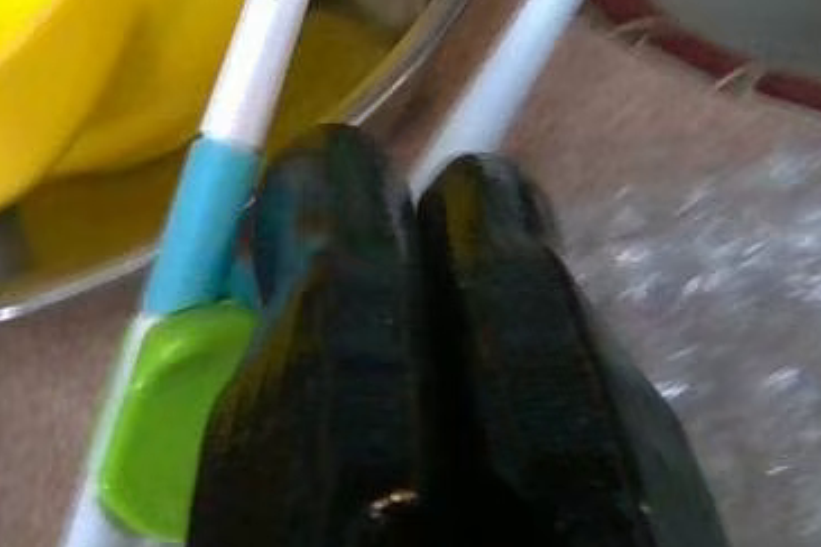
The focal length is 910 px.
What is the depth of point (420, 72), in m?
0.147
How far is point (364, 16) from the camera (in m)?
0.181
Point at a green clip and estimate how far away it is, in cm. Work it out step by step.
Pixel: (191, 350)
Edges: (132, 528), (208, 306)
Size in the image = sqrt((208 - 132)**2 + (528 - 306)**2) = 235 px
Physical size ~ 2.5 cm
Distance = focal length * physical size / size in the image = 910 * 2.5 / 235 = 9.7 cm
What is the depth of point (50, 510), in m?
0.136
